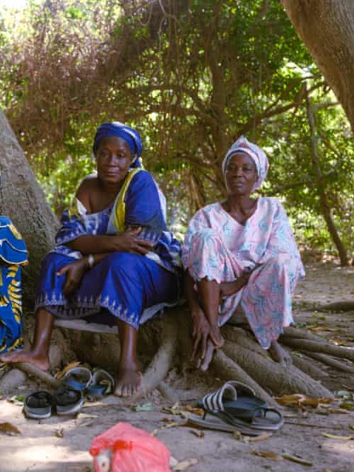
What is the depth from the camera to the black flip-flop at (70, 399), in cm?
298.0
